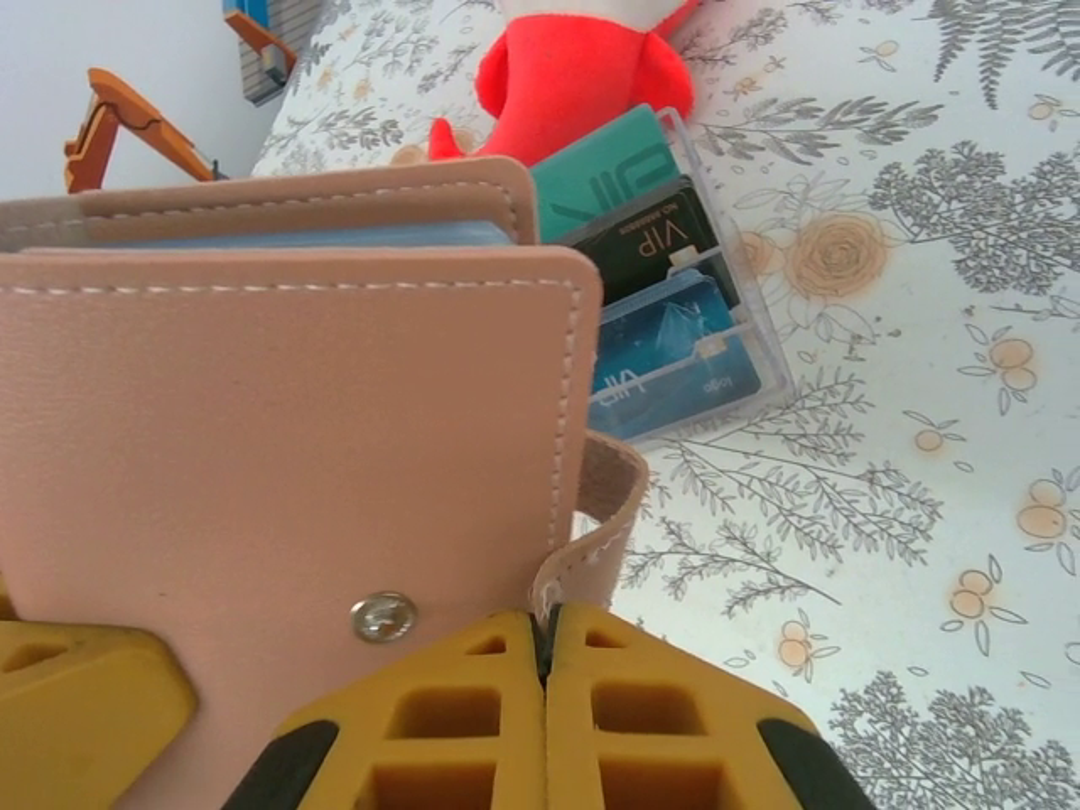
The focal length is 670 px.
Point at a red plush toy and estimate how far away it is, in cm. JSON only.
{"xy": [571, 63], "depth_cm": 32.1}
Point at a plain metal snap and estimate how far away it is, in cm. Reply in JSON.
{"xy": [383, 616], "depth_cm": 9.1}
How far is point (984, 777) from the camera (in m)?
0.211
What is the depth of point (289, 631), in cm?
9.1
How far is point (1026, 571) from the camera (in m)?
0.221
